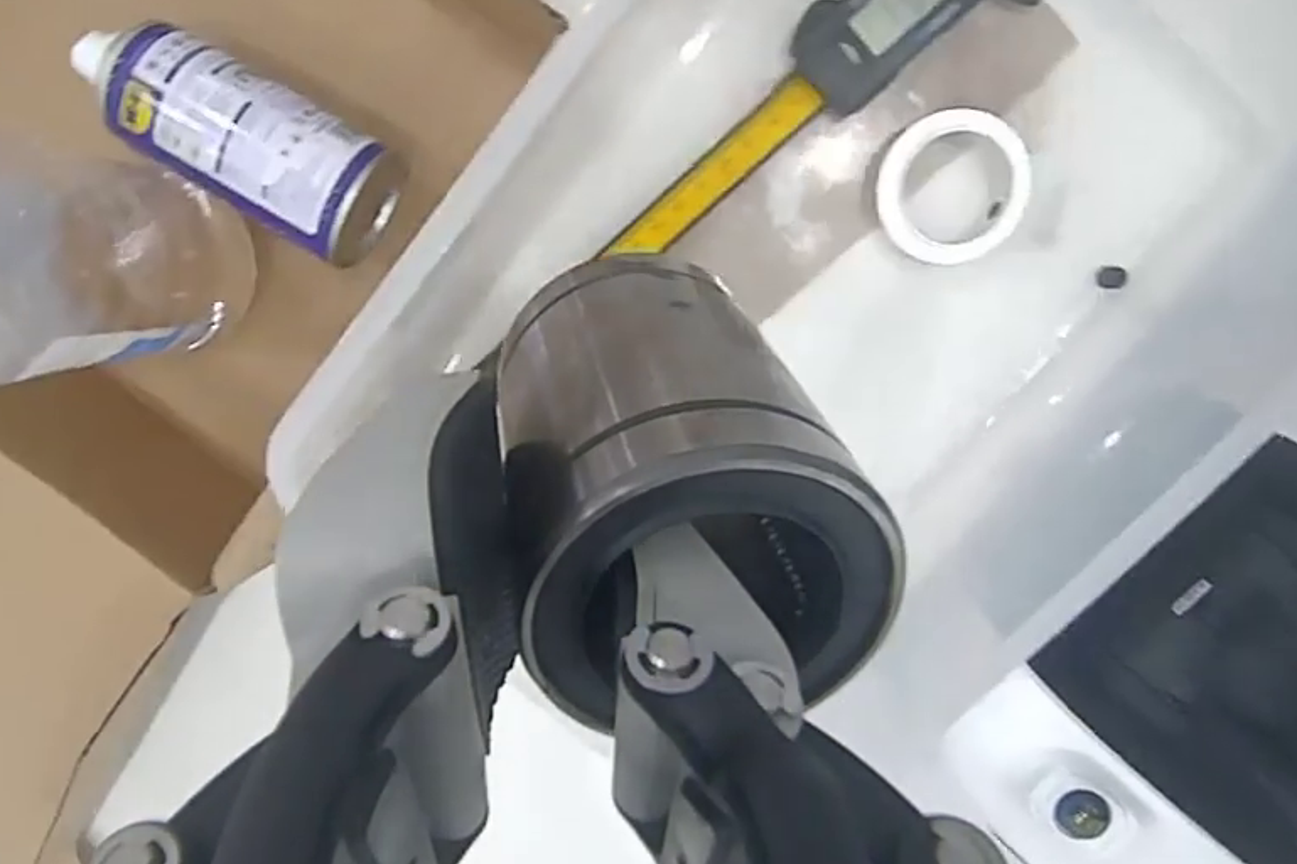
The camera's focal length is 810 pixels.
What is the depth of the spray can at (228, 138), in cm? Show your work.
Physical span ≈ 4.2 cm
Endpoints: (200, 186), (265, 76)
Span in the image = √((265 − 200)² + (186 − 76)²) = 128 px
Depth = focal length × physical span ÷ span in the image = 810 × 4.2 ÷ 128 = 26.6 cm
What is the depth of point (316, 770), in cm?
7.9
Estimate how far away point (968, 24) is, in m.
0.260
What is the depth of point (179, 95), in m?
0.254
